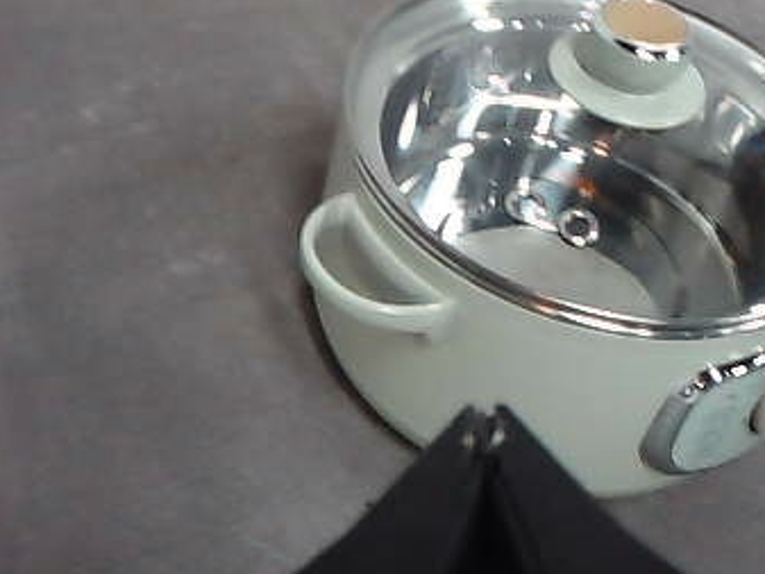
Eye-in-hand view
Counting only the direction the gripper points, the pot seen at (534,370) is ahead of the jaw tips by 235 mm.
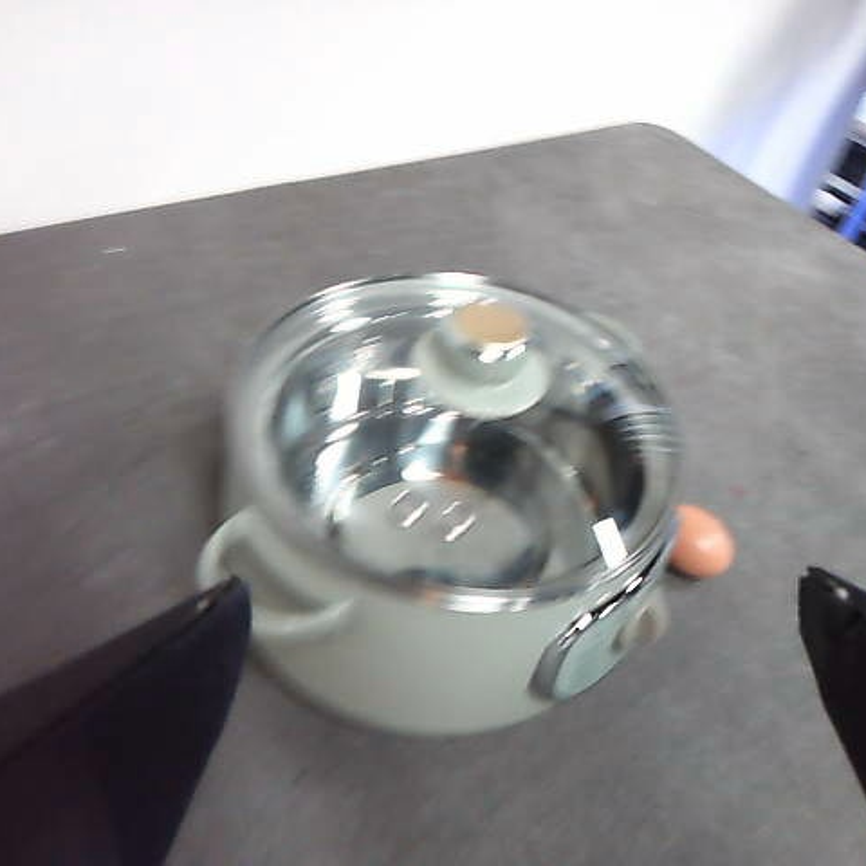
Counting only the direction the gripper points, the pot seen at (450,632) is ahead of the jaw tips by 188 mm.
